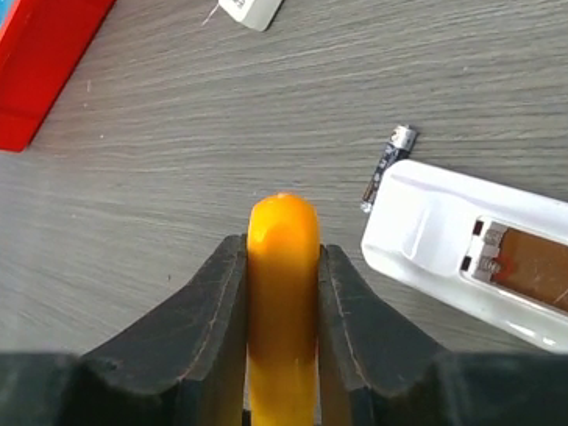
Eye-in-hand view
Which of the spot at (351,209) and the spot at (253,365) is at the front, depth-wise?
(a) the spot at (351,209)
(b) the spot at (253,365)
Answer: (b)
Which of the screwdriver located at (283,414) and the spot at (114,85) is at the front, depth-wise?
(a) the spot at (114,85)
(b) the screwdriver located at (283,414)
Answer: (b)
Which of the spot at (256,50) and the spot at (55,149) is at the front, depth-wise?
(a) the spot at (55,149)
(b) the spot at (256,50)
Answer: (b)
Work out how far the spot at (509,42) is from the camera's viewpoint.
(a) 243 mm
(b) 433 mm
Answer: (a)
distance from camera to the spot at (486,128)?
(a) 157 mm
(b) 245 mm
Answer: (b)
